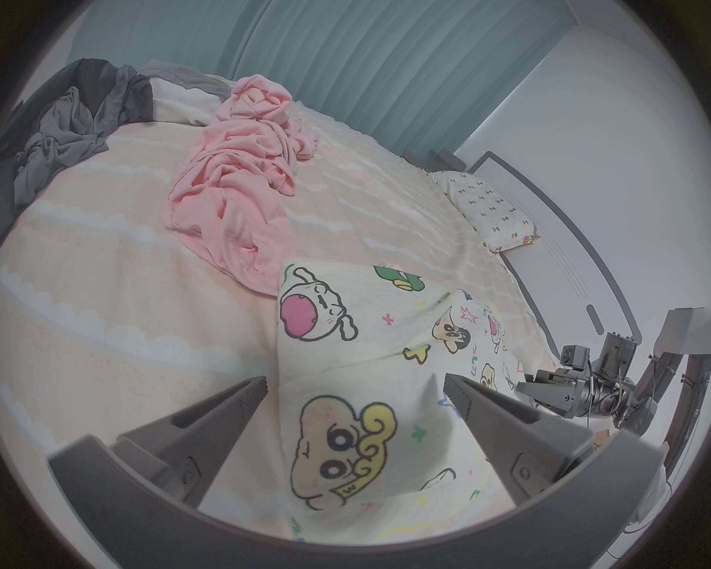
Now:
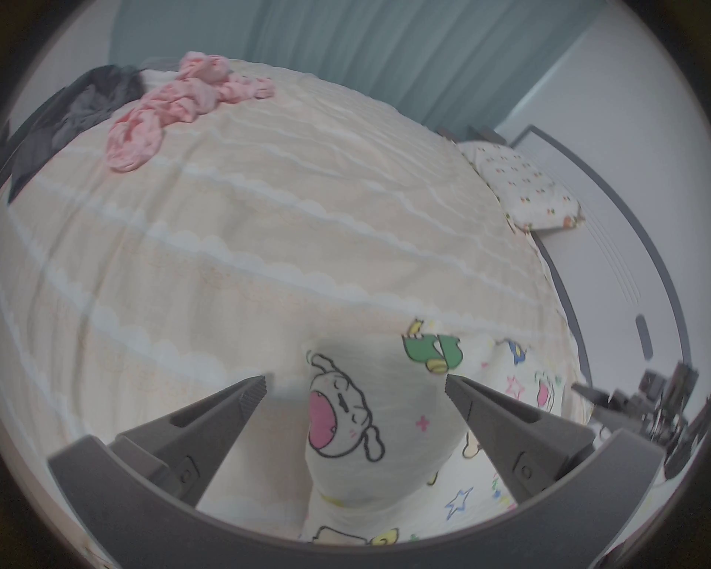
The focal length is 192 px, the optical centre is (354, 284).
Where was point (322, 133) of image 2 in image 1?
[401, 215]
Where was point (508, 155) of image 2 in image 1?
[473, 183]
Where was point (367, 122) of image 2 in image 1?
[393, 178]
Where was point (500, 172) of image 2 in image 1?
[472, 203]
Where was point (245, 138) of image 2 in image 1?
[379, 237]
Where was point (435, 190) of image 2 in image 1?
[464, 253]
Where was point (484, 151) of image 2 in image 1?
[455, 182]
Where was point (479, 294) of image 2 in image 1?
[506, 328]
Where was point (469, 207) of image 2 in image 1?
[474, 255]
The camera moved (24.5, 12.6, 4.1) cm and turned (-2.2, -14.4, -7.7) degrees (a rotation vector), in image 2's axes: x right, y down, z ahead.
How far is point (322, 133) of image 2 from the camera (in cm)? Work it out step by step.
Same point in image 1: (401, 215)
Lens distortion: too large to triangulate
Depth ≈ 26.9 cm
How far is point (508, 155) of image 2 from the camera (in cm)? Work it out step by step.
Same point in image 1: (473, 183)
Lens distortion: too large to triangulate
Depth ≈ 70.2 cm
